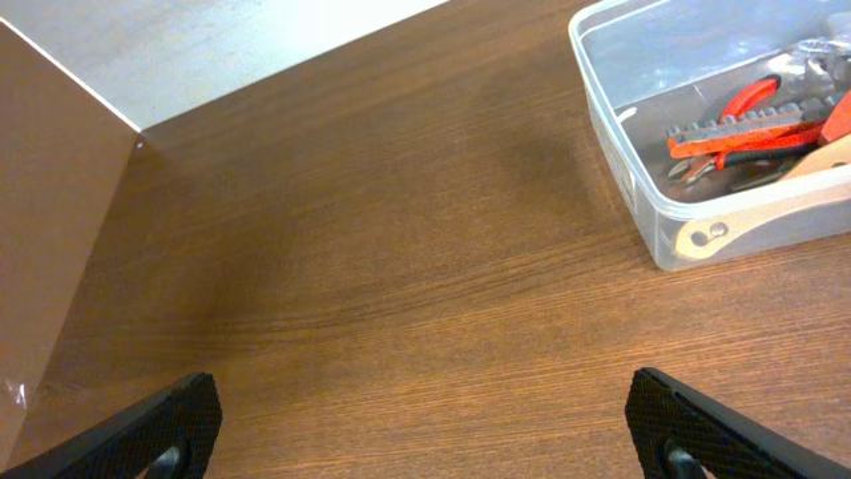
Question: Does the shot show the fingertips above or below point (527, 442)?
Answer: above

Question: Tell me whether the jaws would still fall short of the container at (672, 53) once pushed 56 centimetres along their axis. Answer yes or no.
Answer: no

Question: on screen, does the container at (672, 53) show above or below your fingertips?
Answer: above

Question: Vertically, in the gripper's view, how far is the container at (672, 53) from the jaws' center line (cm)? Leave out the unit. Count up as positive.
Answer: 5.6

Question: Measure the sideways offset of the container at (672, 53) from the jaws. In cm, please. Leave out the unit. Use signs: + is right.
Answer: 19.5

